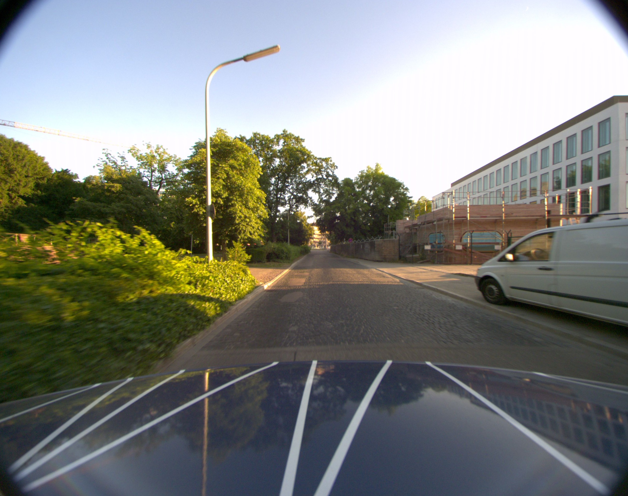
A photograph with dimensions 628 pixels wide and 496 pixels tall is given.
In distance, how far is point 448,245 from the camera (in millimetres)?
17910

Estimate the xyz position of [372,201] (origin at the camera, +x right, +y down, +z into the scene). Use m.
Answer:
(11.97, -10.25, 46.04)

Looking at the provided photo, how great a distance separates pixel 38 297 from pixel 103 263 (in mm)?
1954

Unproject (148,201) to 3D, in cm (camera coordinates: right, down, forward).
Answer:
(-2255, -667, 2985)

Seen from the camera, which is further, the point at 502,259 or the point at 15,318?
the point at 502,259

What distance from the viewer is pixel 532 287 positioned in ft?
14.7

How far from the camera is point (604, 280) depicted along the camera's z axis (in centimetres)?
336

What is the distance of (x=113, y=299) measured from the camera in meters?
3.58

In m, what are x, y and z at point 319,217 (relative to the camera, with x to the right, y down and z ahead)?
(0.99, -7.21, 47.78)

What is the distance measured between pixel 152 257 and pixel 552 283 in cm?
845

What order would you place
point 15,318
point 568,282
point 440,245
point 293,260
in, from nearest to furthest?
point 15,318 → point 568,282 → point 440,245 → point 293,260

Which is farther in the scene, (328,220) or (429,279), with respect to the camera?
(328,220)

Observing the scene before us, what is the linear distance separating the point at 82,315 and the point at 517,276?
7826 mm

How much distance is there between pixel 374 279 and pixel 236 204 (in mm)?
12158

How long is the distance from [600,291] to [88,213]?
3940 centimetres

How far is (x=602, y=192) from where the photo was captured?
1042 inches

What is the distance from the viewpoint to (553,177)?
105 ft

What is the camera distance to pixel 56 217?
27681 mm

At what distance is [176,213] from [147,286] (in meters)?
41.1

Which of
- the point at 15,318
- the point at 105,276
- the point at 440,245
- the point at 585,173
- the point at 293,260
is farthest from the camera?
the point at 585,173

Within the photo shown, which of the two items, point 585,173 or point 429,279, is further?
point 585,173

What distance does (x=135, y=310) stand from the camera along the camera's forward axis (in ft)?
12.3

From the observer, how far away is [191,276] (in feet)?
20.9
